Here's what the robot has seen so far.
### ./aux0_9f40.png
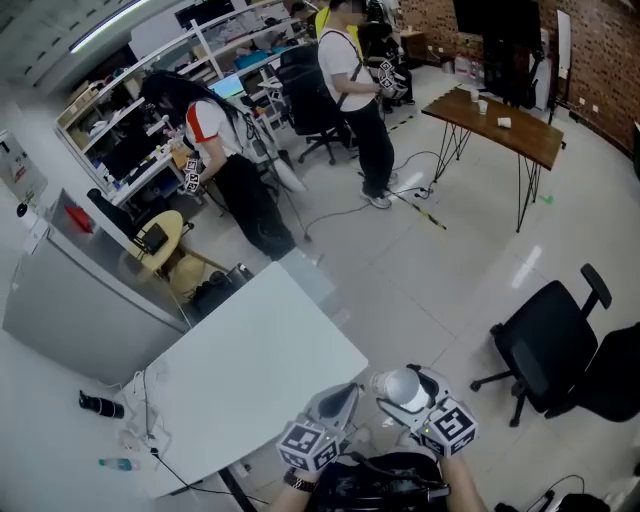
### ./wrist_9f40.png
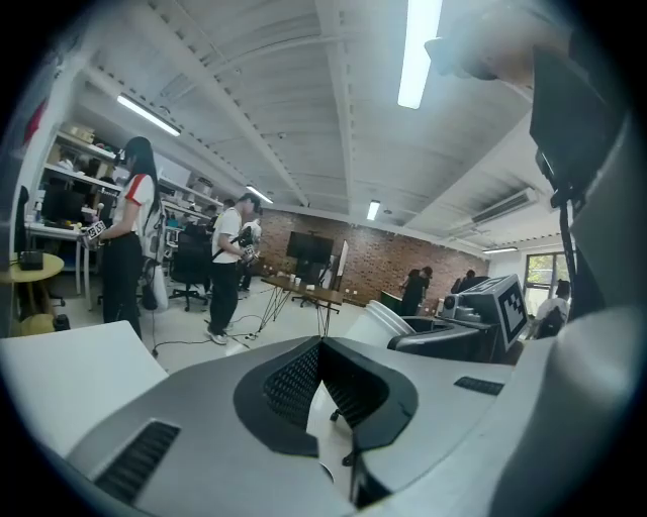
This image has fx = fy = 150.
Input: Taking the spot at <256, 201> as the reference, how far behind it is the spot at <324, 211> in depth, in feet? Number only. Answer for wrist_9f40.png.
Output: 10.8
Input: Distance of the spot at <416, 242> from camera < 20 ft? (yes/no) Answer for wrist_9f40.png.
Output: yes
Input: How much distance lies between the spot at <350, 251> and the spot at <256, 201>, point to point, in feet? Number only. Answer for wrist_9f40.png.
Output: 11.6
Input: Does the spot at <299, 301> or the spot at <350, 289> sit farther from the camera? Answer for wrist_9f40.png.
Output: spot at <350, 289>
